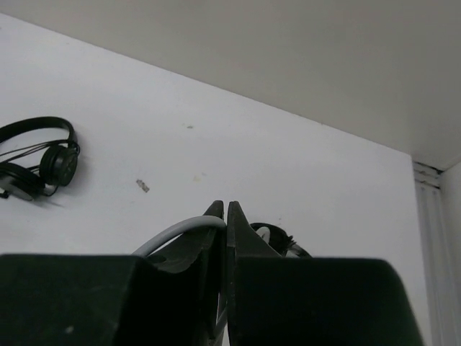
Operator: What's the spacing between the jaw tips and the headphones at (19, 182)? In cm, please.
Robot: 41.6 cm
